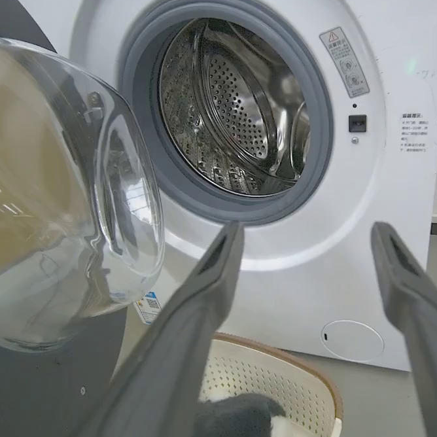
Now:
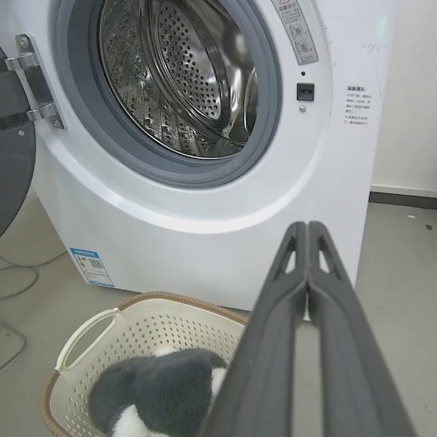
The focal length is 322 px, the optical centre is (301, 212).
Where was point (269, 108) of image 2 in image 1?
[321, 141]
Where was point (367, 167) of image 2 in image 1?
[427, 194]
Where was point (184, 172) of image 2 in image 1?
[237, 210]
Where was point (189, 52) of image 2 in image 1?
[237, 98]
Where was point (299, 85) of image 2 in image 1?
[350, 117]
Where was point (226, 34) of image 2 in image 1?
[271, 79]
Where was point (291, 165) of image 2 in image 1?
[345, 198]
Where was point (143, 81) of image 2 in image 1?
[196, 128]
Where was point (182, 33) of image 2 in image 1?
[231, 82]
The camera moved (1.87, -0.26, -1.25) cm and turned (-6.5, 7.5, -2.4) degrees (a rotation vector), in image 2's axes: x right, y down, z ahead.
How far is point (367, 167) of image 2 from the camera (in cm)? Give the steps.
In image 1: (427, 194)
Lens distortion: small
Corrected for the turn = (427, 194) rotated by (6.5, -7.5, 2.4) degrees = (383, 163)
Parallax in x = 383 - 367 = 16 px
Pixels from centre = 383 - 301 = 82 px
Depth = (focal length × move right - pixels from centre × move ahead) / parallax = (322 × 1.87 - 82 × (-1.25)) / 16 = (602.14 - (-102.5)) / 16 = 704.64 / 16 = 44.0 cm
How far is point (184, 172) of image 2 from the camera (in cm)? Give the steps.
In image 1: (237, 210)
Lens distortion: small
Corrected for the turn = (237, 210) rotated by (6.5, -7.5, 2.4) degrees = (192, 169)
Parallax in x = 192 - 184 = 8 px, too small to triangulate
Estimated depth ≈ 53.7 cm
